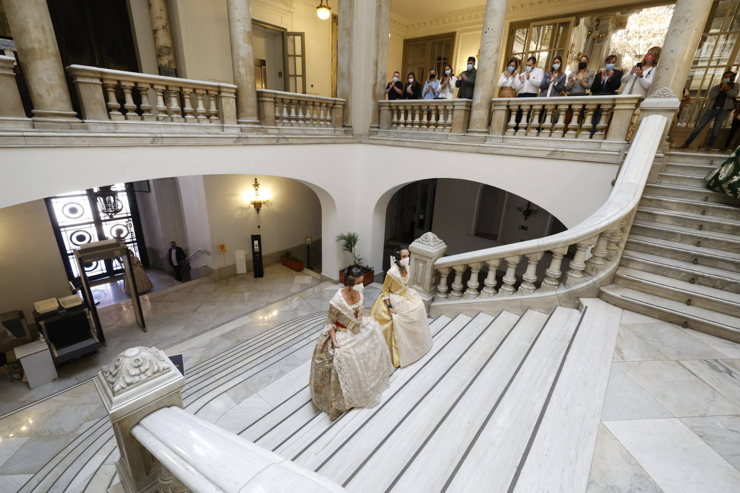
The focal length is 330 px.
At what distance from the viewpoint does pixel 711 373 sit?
2.60 m

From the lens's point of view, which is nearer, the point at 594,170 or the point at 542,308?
the point at 542,308

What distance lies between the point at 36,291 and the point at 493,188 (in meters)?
13.2

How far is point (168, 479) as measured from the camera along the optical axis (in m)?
1.83

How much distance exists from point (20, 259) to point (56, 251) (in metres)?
0.64

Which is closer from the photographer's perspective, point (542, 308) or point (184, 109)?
point (542, 308)

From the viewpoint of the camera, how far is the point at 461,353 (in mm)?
3852

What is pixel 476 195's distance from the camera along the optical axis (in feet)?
38.5

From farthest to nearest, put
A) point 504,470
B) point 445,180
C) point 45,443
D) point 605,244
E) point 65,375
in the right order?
point 445,180 > point 65,375 > point 45,443 > point 605,244 > point 504,470

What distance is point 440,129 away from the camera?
731 centimetres

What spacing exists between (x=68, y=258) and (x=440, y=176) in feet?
33.6

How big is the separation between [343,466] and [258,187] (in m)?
9.03

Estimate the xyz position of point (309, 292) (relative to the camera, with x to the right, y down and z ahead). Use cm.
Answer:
(-169, 130, 934)

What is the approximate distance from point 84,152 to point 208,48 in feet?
17.2

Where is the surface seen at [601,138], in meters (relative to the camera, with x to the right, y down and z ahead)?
(3.76, -1.75, 5.37)

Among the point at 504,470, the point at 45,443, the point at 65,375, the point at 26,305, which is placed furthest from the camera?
the point at 26,305

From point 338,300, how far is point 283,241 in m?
8.69

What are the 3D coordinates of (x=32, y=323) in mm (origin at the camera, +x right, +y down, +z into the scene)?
(-7761, 1778, 7617)

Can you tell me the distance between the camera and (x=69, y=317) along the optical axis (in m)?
6.23

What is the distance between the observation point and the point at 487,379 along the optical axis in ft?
10.0

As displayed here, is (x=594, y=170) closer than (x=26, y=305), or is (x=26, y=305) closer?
(x=594, y=170)

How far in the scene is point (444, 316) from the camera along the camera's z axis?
513cm

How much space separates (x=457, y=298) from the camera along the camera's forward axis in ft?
16.7
